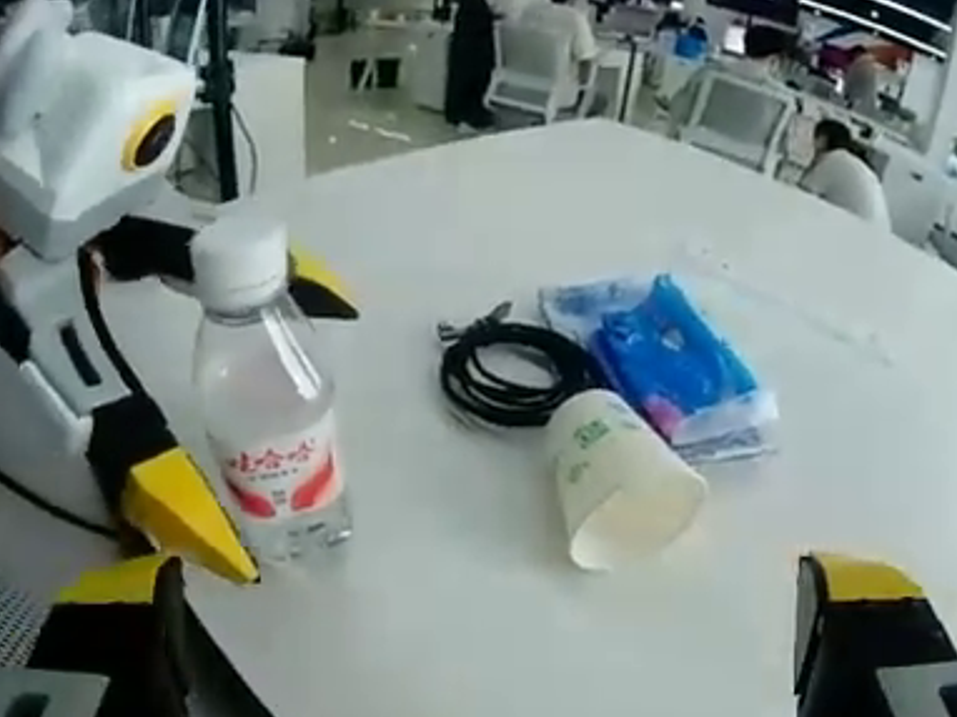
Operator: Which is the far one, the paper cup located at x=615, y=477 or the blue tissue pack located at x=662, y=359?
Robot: blue tissue pack
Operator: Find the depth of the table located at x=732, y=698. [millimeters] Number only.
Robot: 195
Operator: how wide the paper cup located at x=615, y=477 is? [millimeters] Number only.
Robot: 65
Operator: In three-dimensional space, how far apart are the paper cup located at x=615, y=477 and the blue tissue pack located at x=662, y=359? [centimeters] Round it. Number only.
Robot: 15
